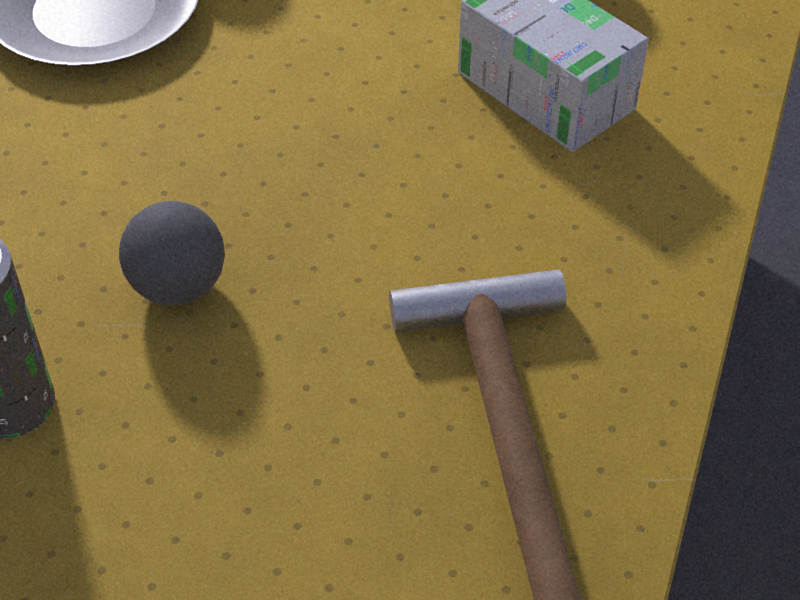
How far from the camera would you say the surface at [546, 126] is?
1: 19.8 inches
2: 38.7 inches
2
How far does the camera sit from the ball at [171, 253]?
1: 23.0 inches
2: 32.8 inches
2
Camera distance of the hammer at [504, 403]?
1: 15.0 inches
2: 31.6 inches
3: 66.6 inches
2
